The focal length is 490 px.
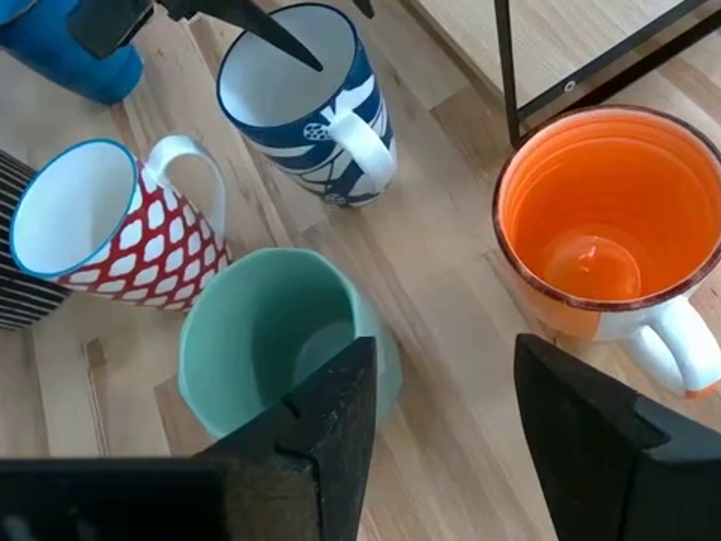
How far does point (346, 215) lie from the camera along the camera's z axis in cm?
34.2

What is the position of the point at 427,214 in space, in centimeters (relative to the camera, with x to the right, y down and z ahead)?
(4.5, -3.7, 32.1)

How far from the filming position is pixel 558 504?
80 millimetres

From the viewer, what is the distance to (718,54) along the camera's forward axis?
287 millimetres

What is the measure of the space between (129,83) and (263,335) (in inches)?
12.90

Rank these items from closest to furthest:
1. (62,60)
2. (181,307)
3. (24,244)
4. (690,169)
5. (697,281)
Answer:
(697,281)
(690,169)
(24,244)
(181,307)
(62,60)

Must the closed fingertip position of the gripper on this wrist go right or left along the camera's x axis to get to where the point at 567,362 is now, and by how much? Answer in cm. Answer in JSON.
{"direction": "right", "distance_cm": 1.7}

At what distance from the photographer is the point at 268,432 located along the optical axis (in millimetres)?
65

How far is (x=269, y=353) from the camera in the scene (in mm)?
282

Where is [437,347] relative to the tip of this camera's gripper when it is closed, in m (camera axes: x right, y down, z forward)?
(0.026, 0.027, 0.180)

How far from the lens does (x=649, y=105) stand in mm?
291

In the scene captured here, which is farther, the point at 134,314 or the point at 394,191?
the point at 134,314

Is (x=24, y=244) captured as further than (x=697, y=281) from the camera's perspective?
Yes

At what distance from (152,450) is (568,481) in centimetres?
31.7

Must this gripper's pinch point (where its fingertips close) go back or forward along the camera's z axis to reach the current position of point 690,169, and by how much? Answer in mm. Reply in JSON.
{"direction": "forward", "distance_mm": 70}

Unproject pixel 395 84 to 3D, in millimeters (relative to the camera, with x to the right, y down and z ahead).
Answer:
(28, -141, 369)

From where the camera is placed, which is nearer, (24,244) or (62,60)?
(24,244)

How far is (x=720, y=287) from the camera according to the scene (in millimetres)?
243

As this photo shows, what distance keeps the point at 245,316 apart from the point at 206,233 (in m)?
0.09

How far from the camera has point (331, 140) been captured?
253mm

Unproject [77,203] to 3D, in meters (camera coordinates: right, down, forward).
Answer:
(-0.171, -0.041, 0.310)

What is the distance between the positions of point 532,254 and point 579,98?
0.13 meters

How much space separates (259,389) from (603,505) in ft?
0.74

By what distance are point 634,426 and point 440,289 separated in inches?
9.36

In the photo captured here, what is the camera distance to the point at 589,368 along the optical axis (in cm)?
8.3

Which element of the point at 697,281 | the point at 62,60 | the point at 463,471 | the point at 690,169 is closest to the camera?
the point at 697,281

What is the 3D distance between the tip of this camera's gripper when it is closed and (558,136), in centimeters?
12.9
